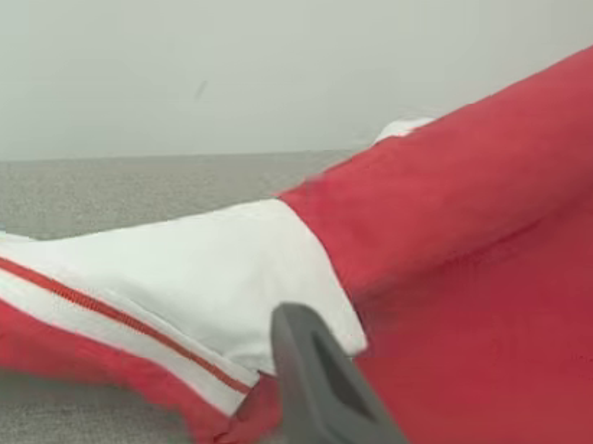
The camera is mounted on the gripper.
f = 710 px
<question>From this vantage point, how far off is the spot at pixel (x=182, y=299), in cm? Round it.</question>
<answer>21cm</answer>
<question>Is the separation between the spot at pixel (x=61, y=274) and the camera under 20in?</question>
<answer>Yes</answer>
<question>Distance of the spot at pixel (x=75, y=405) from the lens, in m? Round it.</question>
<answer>0.23m</answer>
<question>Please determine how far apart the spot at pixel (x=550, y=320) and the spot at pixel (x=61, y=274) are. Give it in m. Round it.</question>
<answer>0.17m</answer>
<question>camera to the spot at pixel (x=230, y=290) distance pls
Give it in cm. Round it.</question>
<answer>21cm</answer>
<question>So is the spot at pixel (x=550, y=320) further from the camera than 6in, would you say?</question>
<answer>Yes</answer>
